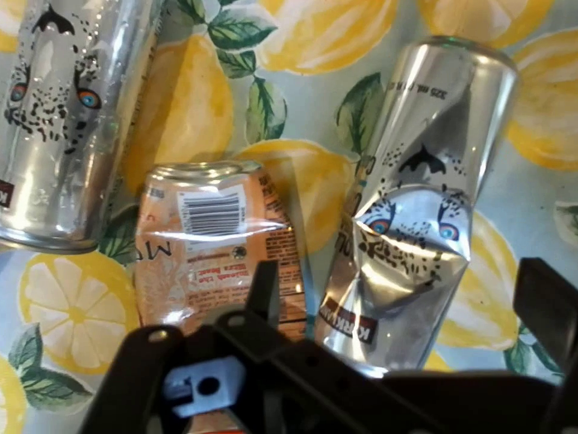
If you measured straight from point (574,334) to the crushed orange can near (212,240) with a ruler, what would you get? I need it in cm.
15.2 cm.
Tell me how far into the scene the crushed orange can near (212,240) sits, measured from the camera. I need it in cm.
21.5 cm.
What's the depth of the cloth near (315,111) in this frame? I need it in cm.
24.1 cm.
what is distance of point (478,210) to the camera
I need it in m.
0.230 m.
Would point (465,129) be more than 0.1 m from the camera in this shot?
Yes.
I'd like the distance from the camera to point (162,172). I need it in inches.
8.7 in.
